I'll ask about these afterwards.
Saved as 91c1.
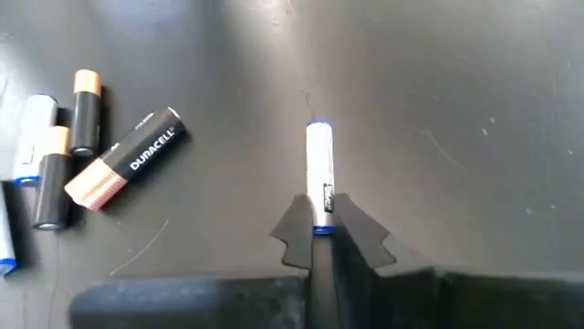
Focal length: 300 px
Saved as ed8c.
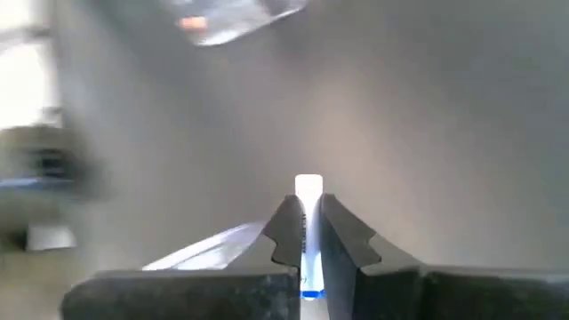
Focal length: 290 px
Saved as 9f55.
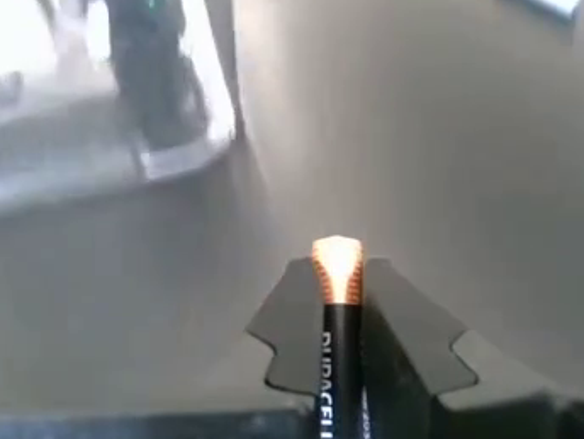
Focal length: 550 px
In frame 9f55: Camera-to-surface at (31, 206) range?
215 millimetres.
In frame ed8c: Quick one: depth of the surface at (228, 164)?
324 millimetres.
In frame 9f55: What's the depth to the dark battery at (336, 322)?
99 millimetres.
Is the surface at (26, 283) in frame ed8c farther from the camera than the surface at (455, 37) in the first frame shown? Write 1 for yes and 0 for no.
1
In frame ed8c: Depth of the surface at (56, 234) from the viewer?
335 millimetres.
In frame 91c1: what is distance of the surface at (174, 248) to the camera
97 millimetres.
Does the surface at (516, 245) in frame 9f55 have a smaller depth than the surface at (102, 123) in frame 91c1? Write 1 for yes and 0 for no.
0
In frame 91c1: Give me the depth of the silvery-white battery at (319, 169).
104 millimetres.
